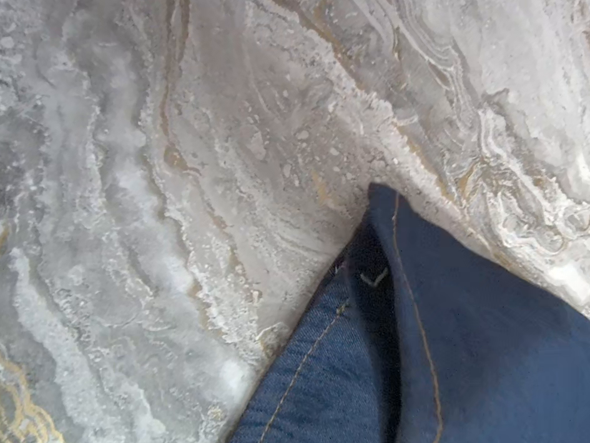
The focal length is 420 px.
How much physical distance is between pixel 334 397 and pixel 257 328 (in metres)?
0.049

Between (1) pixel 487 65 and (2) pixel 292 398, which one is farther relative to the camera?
(1) pixel 487 65

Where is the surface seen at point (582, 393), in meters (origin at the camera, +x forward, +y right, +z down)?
(0.219, 0.174, 0.098)

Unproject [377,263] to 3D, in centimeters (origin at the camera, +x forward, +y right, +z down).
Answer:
(20.1, 4.1, 1.9)

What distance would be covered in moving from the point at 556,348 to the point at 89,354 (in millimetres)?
234

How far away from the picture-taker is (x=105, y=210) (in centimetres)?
18.9

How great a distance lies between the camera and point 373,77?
0.677ft

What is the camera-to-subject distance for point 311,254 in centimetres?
20.0

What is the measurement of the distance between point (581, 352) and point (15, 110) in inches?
11.59

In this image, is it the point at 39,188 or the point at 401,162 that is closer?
the point at 39,188

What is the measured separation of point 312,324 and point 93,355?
0.287 ft

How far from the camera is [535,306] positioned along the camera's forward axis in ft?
0.704

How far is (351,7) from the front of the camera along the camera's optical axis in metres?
0.205

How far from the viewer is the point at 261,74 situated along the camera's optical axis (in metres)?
0.198

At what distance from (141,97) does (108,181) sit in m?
0.034

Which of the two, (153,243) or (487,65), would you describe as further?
(487,65)

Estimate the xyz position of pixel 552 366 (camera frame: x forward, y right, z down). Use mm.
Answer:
(215, 150, 79)

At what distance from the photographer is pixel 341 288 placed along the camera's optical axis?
0.648 feet

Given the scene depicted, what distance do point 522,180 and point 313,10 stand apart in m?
0.137

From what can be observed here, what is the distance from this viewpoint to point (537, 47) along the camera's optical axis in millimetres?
221

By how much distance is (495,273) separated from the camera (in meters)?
0.212
